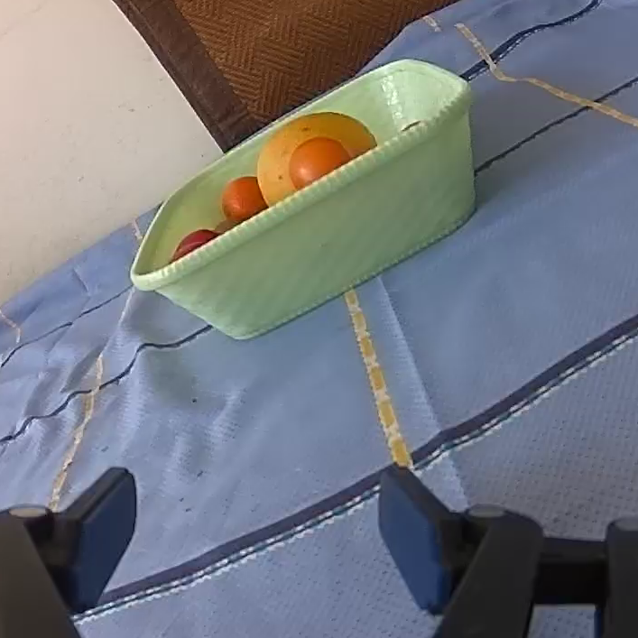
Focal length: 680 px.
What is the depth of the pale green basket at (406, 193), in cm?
28.4
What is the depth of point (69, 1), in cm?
50.1
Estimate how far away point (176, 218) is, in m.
0.396
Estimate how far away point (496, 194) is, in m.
0.282
